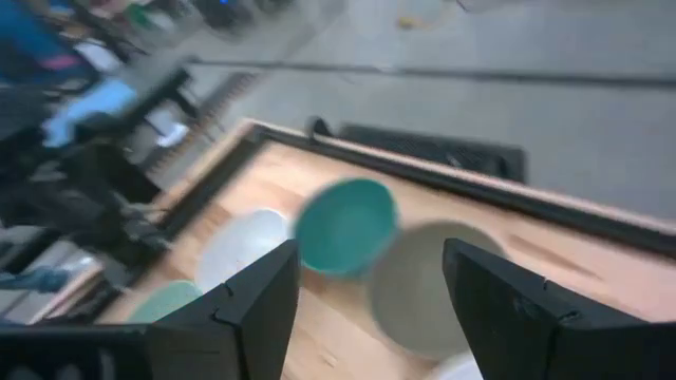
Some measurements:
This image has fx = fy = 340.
(1) Is the taupe grey bowl at (412, 306) sitting left or right of the fingertips?
Solution: right
(2) In the wrist-mounted camera's picture, how far above or below the tool's aim does the taupe grey bowl at (412, 306) appear (cm)?
Solution: 20.0 centimetres down
(3) Forward distance along the gripper's pointing direction, fingertips to the taupe grey bowl at (412, 306) (cm)?
Solution: ~21.8 centimetres
(4) Is the teal bowl at (345, 225) less than 20 centimetres from where the fingers end? Answer yes or no.
Solution: no
